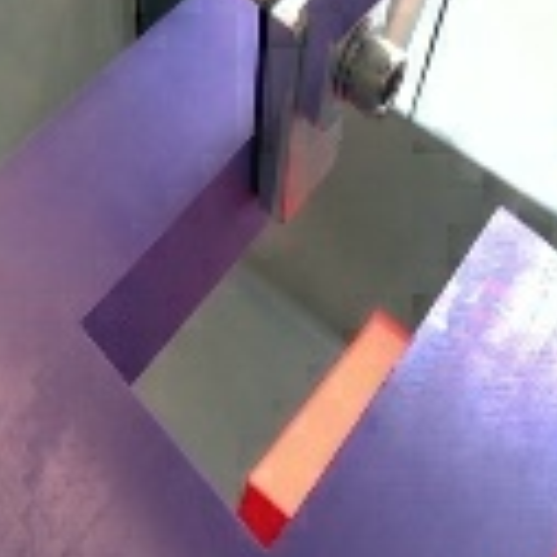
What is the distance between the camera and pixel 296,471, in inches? 11.8 inches.
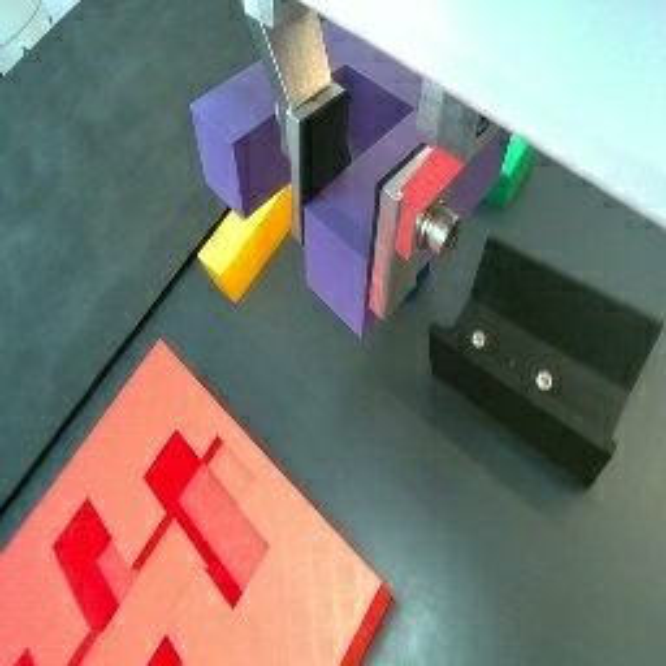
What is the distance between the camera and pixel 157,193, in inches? 16.9 inches.
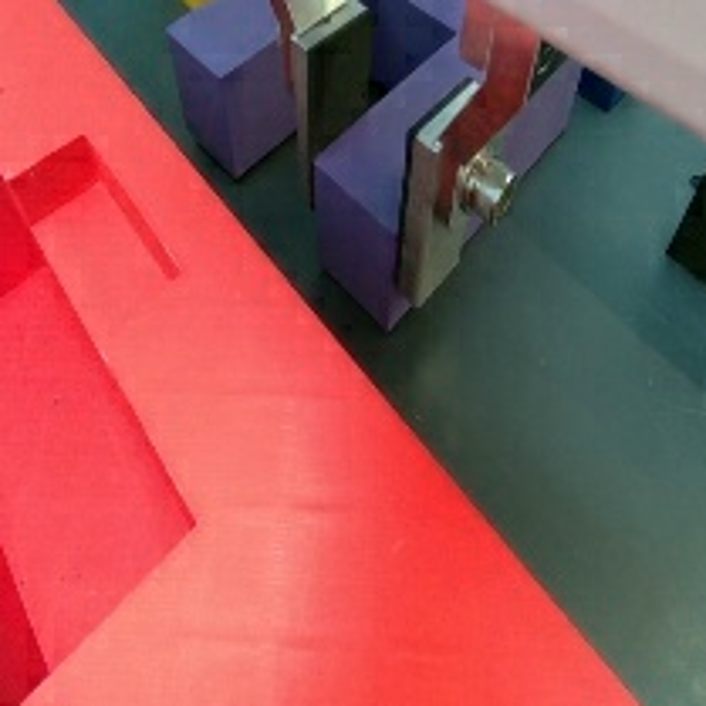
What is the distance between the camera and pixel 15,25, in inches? 5.1 inches.
